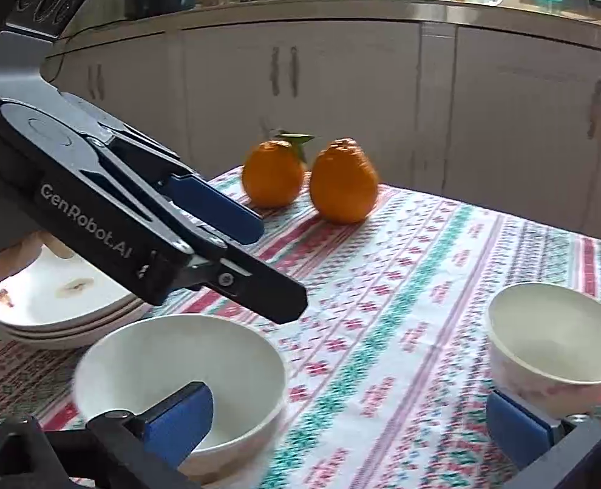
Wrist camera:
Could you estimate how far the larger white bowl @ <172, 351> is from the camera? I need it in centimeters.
It's 25.6 centimeters away.
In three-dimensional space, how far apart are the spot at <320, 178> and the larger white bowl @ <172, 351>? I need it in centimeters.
Looks like 28.8 centimeters.
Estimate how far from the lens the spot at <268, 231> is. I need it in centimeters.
Around 50.0 centimeters.
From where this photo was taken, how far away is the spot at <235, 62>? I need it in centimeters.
It's about 124.5 centimeters away.
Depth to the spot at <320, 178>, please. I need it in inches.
Its depth is about 19.4 inches.
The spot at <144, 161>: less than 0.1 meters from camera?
Nope
